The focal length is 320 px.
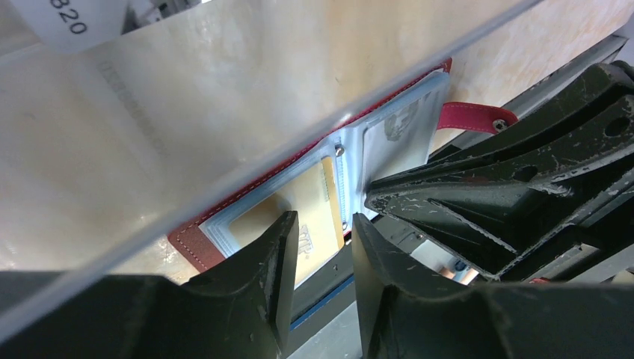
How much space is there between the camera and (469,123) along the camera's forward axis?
19.7cm

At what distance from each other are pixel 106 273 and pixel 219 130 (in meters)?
0.064

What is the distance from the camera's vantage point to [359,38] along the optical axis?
0.124m

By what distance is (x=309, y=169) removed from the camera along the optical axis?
0.145 metres

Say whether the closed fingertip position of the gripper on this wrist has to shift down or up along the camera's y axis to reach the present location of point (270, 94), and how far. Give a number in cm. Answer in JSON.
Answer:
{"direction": "up", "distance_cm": 4.9}

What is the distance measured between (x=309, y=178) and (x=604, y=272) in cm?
13.2

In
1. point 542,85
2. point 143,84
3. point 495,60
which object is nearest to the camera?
point 143,84

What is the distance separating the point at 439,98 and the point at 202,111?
12.8 cm

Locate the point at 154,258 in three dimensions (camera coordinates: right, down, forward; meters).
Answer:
(-0.064, 0.030, 0.122)

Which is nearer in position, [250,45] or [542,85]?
[250,45]

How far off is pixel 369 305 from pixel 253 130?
0.232 feet

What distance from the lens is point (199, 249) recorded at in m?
0.133

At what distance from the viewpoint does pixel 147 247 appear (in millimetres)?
117

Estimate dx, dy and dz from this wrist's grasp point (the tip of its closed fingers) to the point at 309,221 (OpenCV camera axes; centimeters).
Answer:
(-0.7, 0.2, 1.7)

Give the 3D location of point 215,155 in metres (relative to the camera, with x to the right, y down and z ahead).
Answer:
(-0.037, -0.008, 0.113)

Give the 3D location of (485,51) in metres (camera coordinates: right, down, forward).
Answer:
(0.102, -0.080, 0.201)

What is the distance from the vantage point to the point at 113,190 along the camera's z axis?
0.095 m

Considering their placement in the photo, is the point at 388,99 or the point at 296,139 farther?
the point at 388,99

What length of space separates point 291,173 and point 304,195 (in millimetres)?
18

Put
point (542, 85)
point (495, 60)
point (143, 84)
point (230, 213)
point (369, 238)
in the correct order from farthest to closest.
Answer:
1. point (542, 85)
2. point (495, 60)
3. point (230, 213)
4. point (369, 238)
5. point (143, 84)

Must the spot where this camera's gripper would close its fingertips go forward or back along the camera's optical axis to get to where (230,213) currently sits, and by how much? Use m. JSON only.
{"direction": "back", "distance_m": 0.019}

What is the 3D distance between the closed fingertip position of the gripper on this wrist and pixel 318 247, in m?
0.043

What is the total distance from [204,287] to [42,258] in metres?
0.065

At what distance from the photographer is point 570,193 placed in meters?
0.131

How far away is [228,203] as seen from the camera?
12.8cm

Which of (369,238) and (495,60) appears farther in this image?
(495,60)

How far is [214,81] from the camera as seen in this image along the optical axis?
9.6 cm
